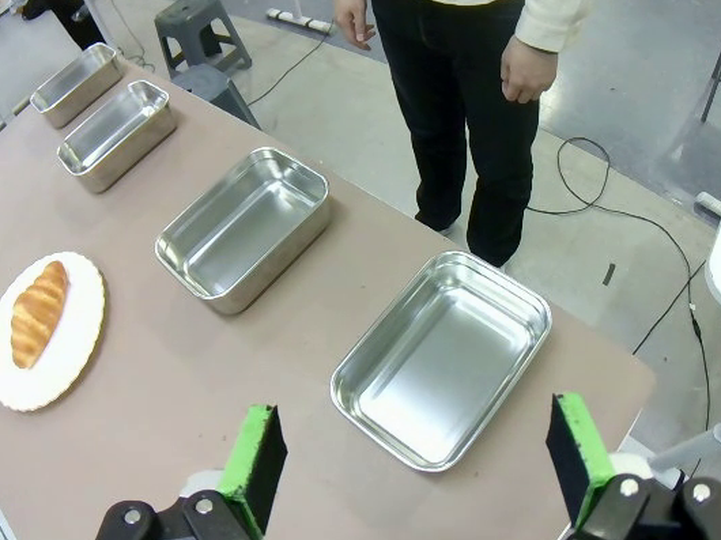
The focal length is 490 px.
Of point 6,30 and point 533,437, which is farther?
point 6,30

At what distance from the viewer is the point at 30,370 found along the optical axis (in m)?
0.513

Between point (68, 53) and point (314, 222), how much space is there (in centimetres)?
323.2

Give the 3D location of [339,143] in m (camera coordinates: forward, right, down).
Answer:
(1.933, -0.088, -0.508)

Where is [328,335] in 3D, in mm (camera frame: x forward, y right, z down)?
(489, -32, 65)

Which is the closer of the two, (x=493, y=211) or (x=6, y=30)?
(x=493, y=211)

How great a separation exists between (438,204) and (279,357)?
1.050 m

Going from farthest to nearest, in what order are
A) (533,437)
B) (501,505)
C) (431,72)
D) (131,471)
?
(431,72) → (131,471) → (533,437) → (501,505)

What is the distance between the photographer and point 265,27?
8.264ft

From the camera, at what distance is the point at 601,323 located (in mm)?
1343

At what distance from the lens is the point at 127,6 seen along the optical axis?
10.226 ft

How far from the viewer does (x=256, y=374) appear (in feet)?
1.572

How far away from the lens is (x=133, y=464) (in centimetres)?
44.4

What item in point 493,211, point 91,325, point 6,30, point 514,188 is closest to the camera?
point 91,325

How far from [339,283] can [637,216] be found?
1.395 meters

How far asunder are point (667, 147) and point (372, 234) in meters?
1.673

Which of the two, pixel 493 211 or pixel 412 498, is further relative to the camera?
pixel 493 211

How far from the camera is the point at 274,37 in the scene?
2.446 m

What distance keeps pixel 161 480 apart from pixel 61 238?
40.2cm

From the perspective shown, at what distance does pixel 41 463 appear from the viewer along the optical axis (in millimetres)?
458

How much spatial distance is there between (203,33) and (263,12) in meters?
0.650

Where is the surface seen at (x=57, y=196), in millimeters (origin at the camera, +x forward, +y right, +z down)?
(682, -488, -118)

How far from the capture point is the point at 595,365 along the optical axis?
16.84 inches
